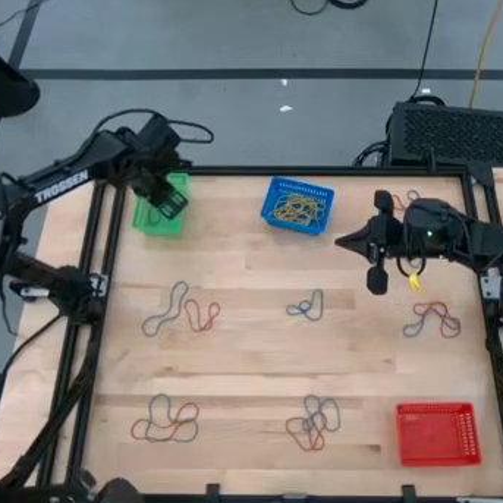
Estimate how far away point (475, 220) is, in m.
0.79
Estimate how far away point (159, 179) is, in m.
0.94
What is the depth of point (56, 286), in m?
0.86
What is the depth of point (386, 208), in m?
0.85
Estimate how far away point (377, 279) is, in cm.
80.9
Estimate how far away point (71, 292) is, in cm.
89.6
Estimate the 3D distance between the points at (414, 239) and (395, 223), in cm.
4.4
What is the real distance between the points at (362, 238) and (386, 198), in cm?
8.5
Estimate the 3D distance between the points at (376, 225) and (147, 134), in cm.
43.5
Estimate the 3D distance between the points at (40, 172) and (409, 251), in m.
0.61
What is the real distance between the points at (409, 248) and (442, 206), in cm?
10.1
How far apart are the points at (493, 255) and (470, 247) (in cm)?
3.9
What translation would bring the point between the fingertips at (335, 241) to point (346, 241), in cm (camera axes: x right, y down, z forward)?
2.0, 0.0, -1.9
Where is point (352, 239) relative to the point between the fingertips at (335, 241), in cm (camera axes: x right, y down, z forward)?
3.2, -0.3, -1.4
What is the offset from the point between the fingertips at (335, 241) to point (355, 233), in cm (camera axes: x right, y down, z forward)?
3.6, -1.4, -2.4
